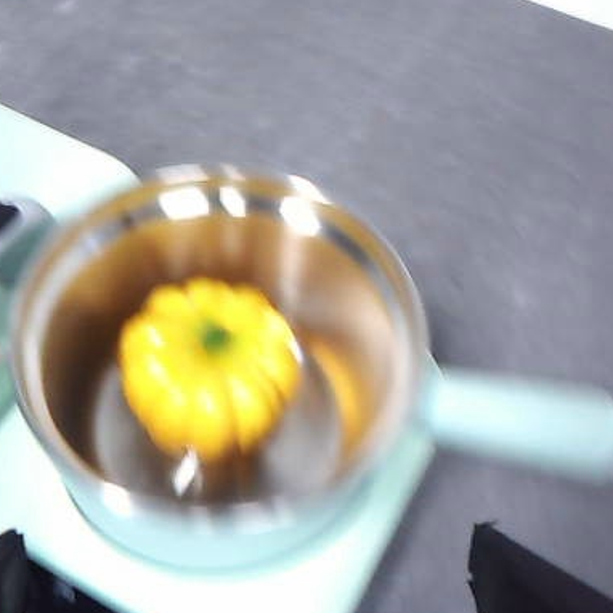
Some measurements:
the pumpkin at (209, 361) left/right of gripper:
Left.
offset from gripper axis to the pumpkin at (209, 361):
0.02 metres left, 0.03 metres down.
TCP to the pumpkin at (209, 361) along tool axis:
0.18 metres.
